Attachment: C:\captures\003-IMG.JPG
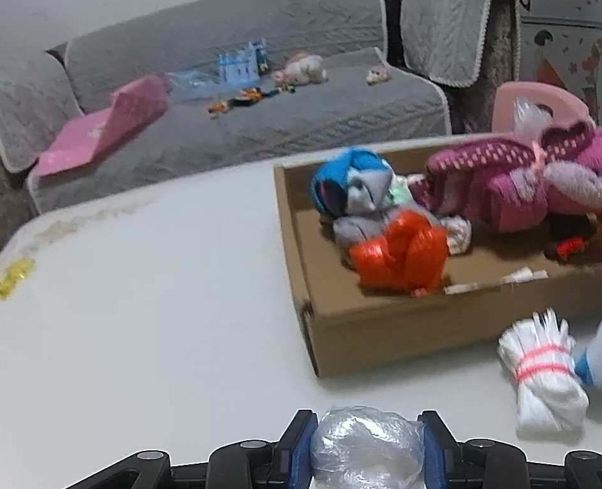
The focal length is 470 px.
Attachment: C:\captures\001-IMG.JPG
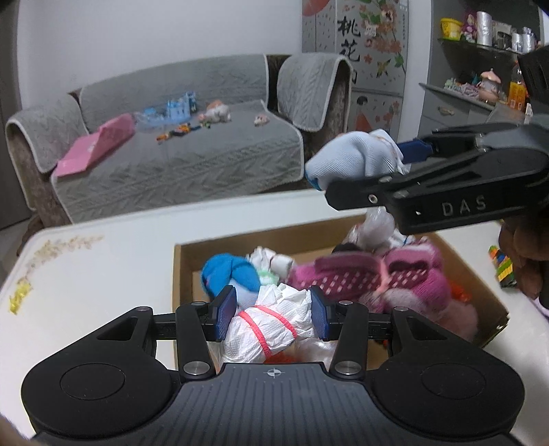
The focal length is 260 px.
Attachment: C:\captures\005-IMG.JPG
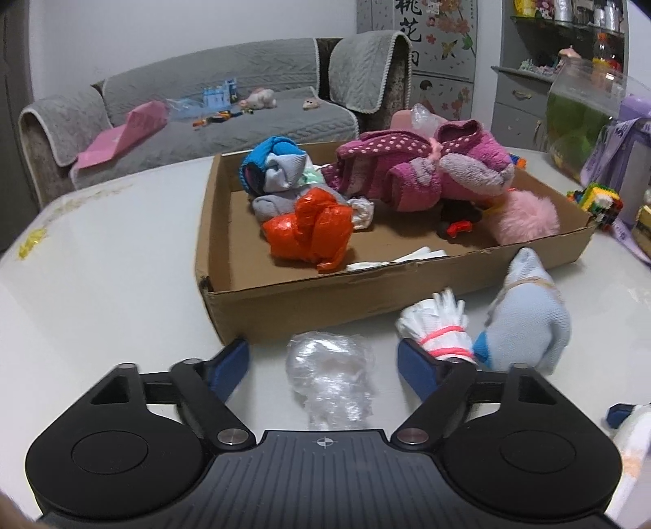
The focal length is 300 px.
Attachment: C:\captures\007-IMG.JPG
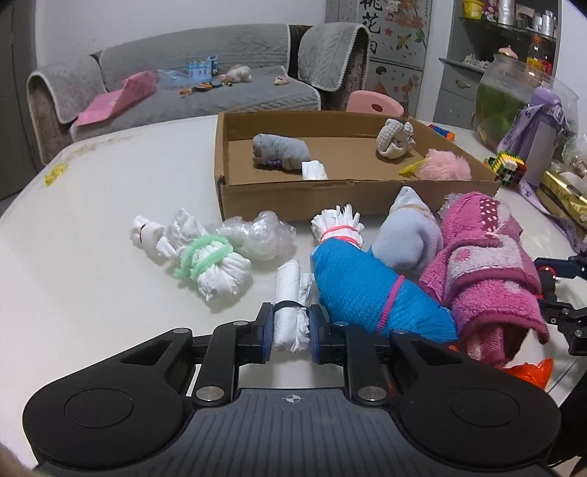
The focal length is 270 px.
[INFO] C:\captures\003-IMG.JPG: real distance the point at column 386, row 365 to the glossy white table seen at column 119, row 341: 18.8 centimeters
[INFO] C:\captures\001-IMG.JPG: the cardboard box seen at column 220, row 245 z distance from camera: 28.7 centimeters
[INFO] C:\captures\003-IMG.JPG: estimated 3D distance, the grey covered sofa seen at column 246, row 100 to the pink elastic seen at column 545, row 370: 121.2 centimeters
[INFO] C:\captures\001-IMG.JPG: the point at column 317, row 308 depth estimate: 12.0 centimeters
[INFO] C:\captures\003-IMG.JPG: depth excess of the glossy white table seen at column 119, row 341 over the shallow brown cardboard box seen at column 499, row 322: 8.5 centimeters
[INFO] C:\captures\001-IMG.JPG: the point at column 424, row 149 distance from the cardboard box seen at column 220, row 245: 22.9 centimeters
